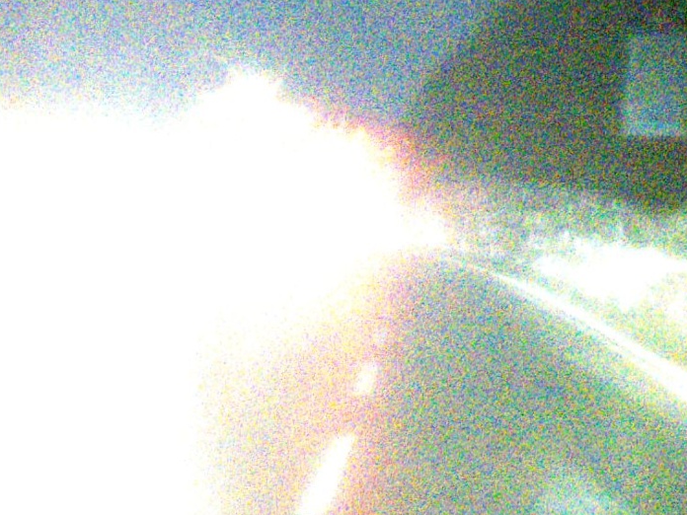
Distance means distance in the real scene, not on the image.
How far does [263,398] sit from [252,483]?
14.1 ft

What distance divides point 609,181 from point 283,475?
132ft

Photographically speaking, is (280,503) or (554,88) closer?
(280,503)

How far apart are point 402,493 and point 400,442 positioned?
7.42 ft

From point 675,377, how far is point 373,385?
2947 millimetres

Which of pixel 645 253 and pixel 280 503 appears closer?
pixel 280 503

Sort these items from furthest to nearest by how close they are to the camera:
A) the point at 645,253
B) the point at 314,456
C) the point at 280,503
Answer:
the point at 645,253, the point at 314,456, the point at 280,503

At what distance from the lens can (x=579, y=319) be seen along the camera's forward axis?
24.7 meters

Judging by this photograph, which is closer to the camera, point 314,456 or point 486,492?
point 486,492

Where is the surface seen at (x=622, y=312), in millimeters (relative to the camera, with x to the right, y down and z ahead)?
(4250, 809, 24074)

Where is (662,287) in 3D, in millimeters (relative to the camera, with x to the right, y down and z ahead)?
(5005, 461, 24678)

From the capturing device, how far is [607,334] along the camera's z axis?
2131 cm

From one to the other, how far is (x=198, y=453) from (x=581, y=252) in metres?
15.5

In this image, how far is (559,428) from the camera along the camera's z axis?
11549 mm

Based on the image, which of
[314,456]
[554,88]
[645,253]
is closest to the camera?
[314,456]

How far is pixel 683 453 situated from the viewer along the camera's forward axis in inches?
405

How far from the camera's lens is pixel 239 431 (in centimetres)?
1162

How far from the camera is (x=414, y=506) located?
28.4ft

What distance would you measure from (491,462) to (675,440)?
5.75ft

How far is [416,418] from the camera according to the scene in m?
12.5

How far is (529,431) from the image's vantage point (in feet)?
37.8

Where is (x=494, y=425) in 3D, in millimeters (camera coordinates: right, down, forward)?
(1103, 1178, 11676)

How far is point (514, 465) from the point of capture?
9734 millimetres
